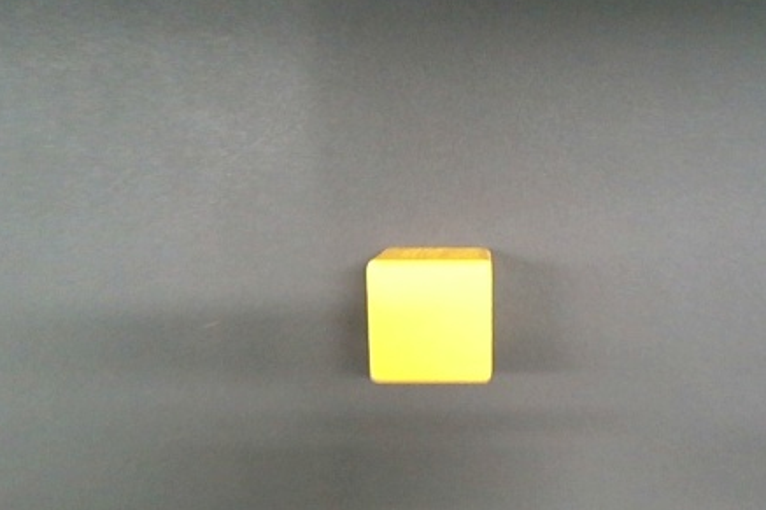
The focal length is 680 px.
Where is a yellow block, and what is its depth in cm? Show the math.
Location: (430, 297)
Edge pixels: (368, 315), (491, 315)
Size in the image = 491 - 368 = 123 px
True size: about 4.8 cm
Distance = focal length * true size / size in the image = 680 * 4.8 / 123 = 26.5 cm
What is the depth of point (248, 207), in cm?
31.1
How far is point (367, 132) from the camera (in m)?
0.304
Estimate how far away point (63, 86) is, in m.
0.302
